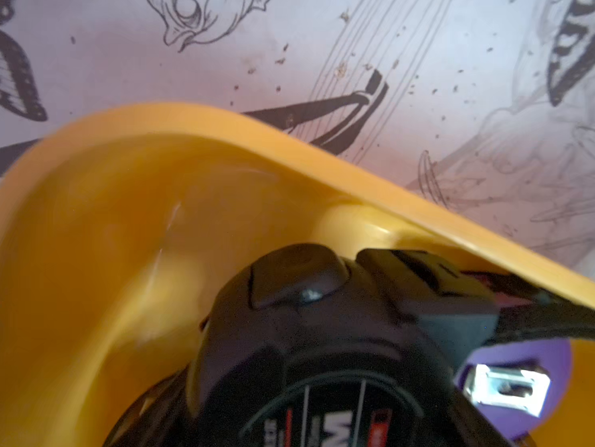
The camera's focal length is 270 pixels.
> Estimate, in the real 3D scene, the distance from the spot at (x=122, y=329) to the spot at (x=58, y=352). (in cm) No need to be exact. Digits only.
3
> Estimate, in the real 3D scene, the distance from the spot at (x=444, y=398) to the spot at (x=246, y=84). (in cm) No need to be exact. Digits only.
12
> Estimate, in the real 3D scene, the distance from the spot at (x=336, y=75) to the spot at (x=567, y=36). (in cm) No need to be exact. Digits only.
10
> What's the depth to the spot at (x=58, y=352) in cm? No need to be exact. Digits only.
10
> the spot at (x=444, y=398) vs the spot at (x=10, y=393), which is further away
spot at (x=10, y=393)
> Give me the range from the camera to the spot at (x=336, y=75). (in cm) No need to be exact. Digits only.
11
